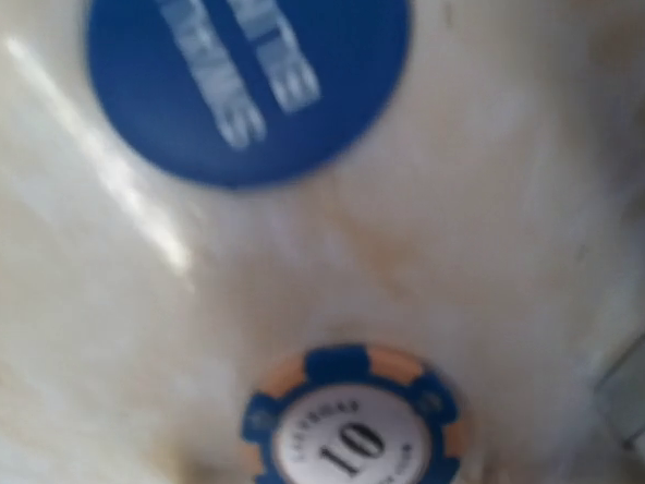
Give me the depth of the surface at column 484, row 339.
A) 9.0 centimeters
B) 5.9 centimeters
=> A
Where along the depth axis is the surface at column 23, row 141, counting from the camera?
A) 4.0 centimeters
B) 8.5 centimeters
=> B
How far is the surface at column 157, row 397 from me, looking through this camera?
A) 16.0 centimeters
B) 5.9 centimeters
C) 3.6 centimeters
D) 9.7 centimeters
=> D
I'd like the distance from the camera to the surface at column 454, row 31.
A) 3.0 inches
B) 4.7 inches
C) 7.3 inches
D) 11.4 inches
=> A
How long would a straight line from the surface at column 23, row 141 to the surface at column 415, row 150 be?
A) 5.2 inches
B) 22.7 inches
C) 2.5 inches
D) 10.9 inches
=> C
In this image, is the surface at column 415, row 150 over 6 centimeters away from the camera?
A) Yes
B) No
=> A
